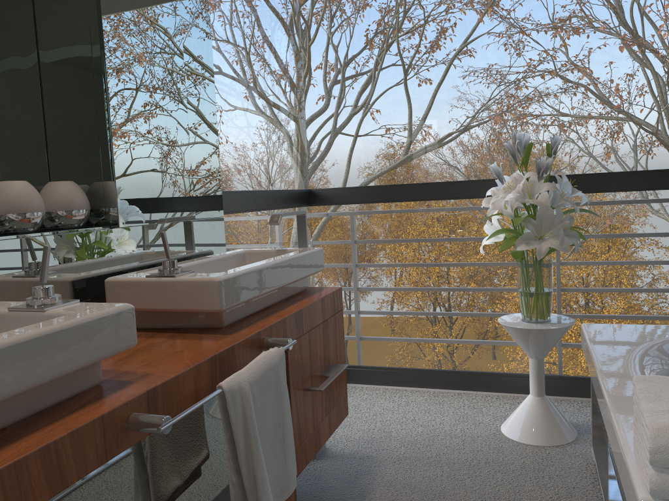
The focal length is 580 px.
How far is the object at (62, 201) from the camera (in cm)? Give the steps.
Edge pixels: (44, 203), (89, 203)
True size ≈ 12.6 cm
Size in the image = 89 - 44 = 45 px
Depth = focal length · true size / size in the image = 580 · 12.6 / 45 = 162.4 cm
